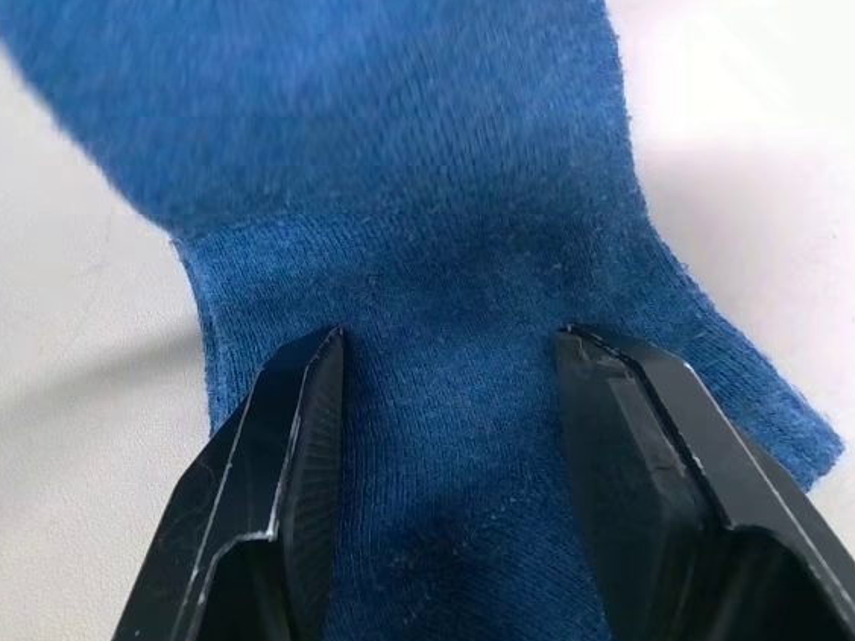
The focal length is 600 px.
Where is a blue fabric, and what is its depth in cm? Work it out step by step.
Location: (369, 131)
Edges: (204, 332), (622, 106)
Apparent size = √((622 - 204)² + (332 - 106)²) = 475 px
Real size ≈ 7.4 cm
Depth = focal length × real size / apparent size = 600 × 7.4 / 475 = 9.3 cm
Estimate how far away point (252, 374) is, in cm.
9.4
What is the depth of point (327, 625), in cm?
8.4
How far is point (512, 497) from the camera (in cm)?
9.1
